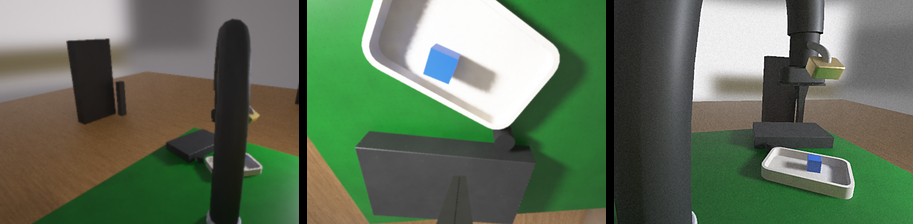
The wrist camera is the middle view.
Work out how far left or right the box seen at [430, 170] is from the claw. Answer: Left by 5.2 centimetres
how far left right up down to get on the cube seen at [441, 63] Answer: Left by 2.3 centimetres; up by 4.9 centimetres
Are the gripper and the cap aligned to within 5 centimetres? (yes/no) Answer: No
How far does the TCP still need to travel forward to reach the level of the cube seen at [441, 63]? Answer: About 10.3 centimetres
What is the remaining forward travel for the fingers to reach the box seen at [430, 170]? Answer: About 9.6 centimetres
